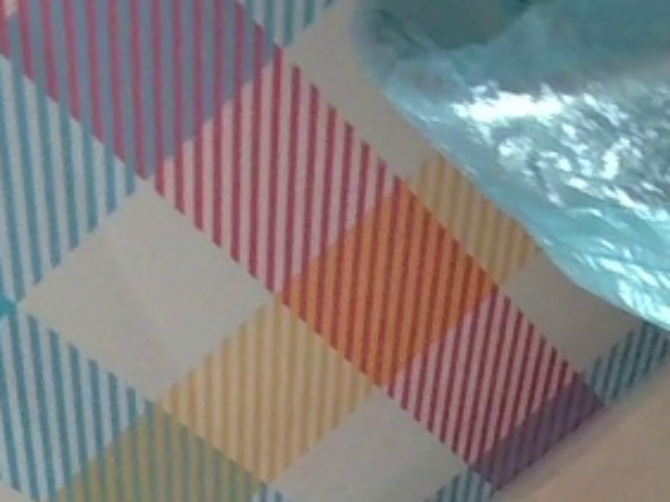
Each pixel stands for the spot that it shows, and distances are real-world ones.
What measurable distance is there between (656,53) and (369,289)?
1.113 ft

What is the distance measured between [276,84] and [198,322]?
12.7 centimetres

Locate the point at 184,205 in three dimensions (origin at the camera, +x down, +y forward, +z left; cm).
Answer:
(-2.0, 45.2, 7.0)

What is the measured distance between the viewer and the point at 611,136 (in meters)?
0.17

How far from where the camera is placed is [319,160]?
456 millimetres

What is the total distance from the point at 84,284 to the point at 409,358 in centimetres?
17.7

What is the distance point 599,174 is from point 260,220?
301mm

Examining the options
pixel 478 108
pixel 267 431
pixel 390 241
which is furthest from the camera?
pixel 267 431

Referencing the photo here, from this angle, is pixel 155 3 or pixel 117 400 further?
pixel 117 400

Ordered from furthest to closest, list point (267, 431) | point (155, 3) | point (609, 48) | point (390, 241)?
point (267, 431), point (390, 241), point (155, 3), point (609, 48)

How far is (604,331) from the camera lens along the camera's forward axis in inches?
21.16

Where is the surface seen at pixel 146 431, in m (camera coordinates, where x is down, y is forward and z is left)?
(0.097, 0.502, 0.101)

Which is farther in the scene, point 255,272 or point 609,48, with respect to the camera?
point 255,272

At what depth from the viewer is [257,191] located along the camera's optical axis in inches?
17.96

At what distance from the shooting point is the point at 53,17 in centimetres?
40.6

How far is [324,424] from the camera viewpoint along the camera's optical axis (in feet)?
1.72

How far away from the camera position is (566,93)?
0.17 metres

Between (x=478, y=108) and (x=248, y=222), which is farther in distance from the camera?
(x=248, y=222)

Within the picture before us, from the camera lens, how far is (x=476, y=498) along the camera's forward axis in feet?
1.88

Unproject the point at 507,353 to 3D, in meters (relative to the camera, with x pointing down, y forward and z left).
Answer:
(0.059, 0.528, -0.099)

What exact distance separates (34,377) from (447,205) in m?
0.23

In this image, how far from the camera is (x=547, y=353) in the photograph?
0.53 metres

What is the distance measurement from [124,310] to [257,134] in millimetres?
110
